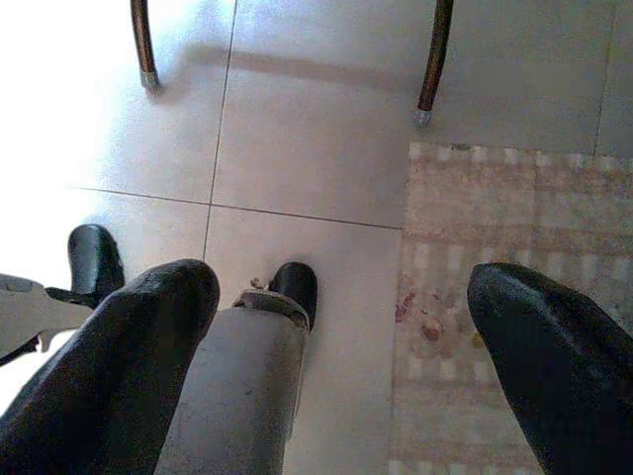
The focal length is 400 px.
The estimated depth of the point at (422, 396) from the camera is 0.62 m.
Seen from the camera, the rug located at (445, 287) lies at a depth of 0.62 m.
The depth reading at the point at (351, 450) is 0.62 m.
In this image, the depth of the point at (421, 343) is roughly 0.62 m.
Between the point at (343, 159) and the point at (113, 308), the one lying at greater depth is the point at (343, 159).
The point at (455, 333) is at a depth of 0.62 m.
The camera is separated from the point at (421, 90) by 0.56 m.
